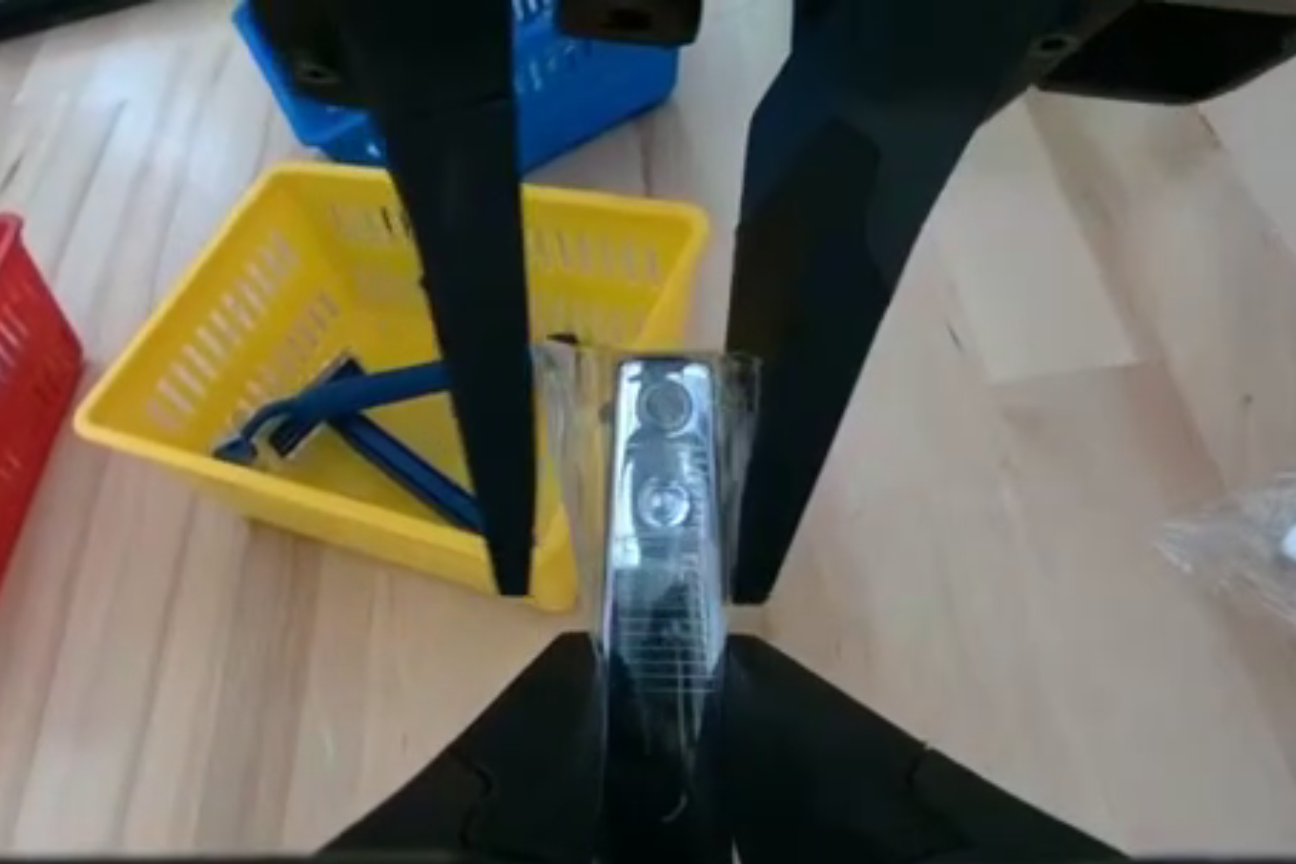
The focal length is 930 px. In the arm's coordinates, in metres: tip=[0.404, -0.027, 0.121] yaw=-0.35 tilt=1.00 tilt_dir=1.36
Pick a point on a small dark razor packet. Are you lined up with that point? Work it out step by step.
Small dark razor packet: at (656, 530)
Going straight down, the gripper lands at: (662, 685)
Error right in the picture ~ 0.002 m
Error up in the picture ~ 0.008 m
Picture right, in the arm's axes = (cos(yaw), sin(yaw)) = (cos(-0.35), sin(-0.35)) = (0.939, -0.343)
Picture up, in the arm's axes = (-sin(yaw), cos(yaw)) = (0.343, 0.939)
Move = error right * picture right + error up * picture up = 0.002 * (0.939, -0.343) + 0.008 * (0.343, 0.939) = (0.005, 0.007) m
New position = tip + move = (0.404, -0.027) + (0.005, 0.007) = (0.409, -0.020) m
Distance to move = sqrt(0.005**2 + 0.007**2) = 0.009 m
Lined up (within 0.02 m)? 0.009 < 0.02, so yes
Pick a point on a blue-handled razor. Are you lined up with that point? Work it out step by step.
Blue-handled razor: at (344, 416)
Going straight down, the gripper lands at: (662, 685)
Error right in the picture ~ -0.103 m
Error up in the picture ~ 0.145 m
Picture right, in the arm's axes = (cos(yaw), sin(yaw)) = (cos(-0.35), sin(-0.35)) = (0.939, -0.343)
Picture up, in the arm's axes = (-sin(yaw), cos(yaw)) = (0.343, 0.939)
Move = error right * picture right + error up * picture up = -0.103 * (0.939, -0.343) + 0.145 * (0.343, 0.939) = (-0.047, 0.171) m
New position = tip + move = (0.404, -0.027) + (-0.047, 0.171) = (0.357, 0.144) m
Distance to move = sqrt((-0.047)**2 + 0.171**2) = 0.177 m
Lined up (within 0.02 m)? 0.177 >= 0.02, so no
